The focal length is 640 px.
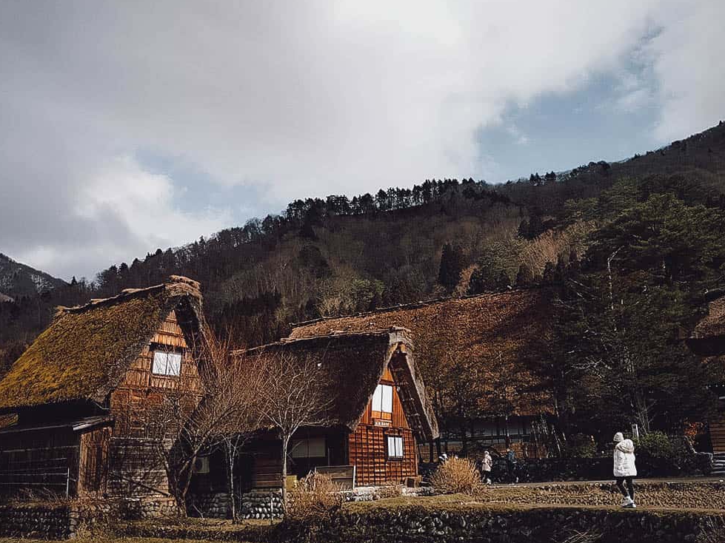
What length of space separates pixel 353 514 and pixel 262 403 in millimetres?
7614

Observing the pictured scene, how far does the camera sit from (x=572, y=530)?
459 inches

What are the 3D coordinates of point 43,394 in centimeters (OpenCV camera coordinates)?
(-1141, 441, 2246)

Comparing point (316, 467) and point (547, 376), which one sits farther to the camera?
point (547, 376)

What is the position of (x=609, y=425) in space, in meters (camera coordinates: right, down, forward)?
(10.21, 6.40, 26.52)

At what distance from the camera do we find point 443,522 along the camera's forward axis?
1337cm

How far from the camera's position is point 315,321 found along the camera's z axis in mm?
43990

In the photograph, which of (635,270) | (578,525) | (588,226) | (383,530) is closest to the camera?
(578,525)

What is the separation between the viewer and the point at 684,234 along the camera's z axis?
37.1m

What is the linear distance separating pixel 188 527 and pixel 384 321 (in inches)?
970

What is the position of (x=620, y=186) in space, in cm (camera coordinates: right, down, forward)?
(2731, -894, 6904)

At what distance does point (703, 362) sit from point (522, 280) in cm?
2467

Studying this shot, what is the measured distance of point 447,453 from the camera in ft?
102

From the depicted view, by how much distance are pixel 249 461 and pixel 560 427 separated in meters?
14.1

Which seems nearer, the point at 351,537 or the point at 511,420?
the point at 351,537

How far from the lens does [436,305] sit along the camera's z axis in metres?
39.6

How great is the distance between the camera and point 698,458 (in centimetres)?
2119

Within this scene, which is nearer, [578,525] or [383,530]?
[578,525]

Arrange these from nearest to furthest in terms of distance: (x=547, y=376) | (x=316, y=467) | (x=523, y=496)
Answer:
(x=523, y=496) → (x=316, y=467) → (x=547, y=376)

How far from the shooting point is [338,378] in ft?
74.6

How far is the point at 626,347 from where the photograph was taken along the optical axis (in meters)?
26.0

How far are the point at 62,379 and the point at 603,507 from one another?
60.9 feet

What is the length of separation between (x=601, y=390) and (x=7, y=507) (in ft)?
73.1
